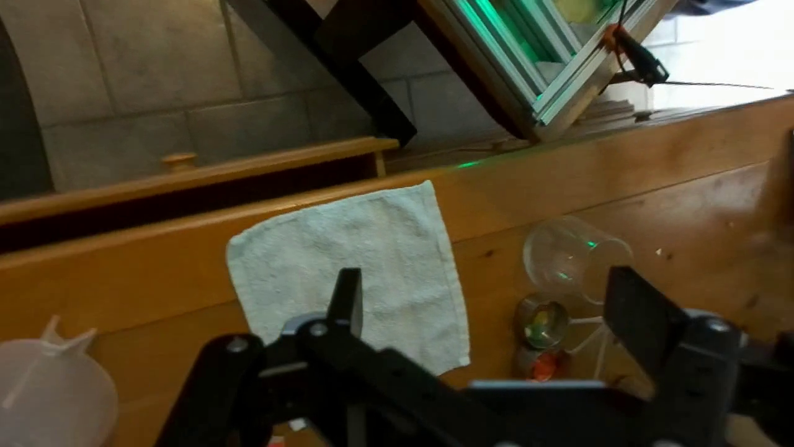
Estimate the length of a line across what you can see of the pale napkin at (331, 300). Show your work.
Physical size ≈ 23.2 cm
Edge pixels: (248, 321), (456, 271)
Size in the image = √((456 - 248)² + (321 - 271)²) = 214 px
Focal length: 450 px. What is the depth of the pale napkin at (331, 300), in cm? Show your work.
Depth = focal length · physical size / size in the image = 450 · 23.2 / 214 = 48.8 cm
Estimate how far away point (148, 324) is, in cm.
42.6
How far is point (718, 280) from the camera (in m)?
0.677
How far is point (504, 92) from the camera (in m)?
0.623
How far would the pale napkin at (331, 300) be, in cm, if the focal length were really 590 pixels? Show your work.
Depth = focal length · physical size / size in the image = 590 · 23.2 / 214 = 64.0 cm
